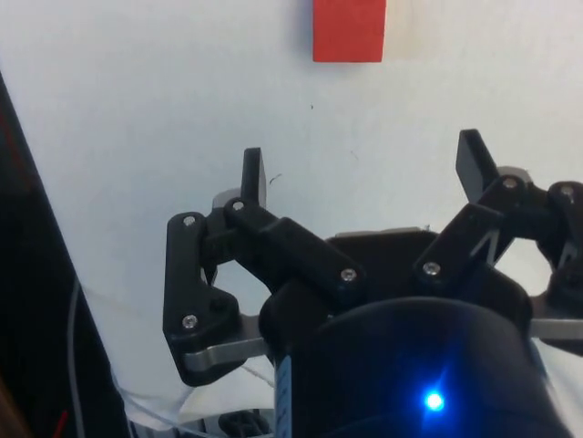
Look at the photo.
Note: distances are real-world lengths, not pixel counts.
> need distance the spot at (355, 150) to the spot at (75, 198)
0.283 m.
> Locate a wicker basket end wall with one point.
Not found.
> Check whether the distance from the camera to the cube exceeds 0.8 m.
No.
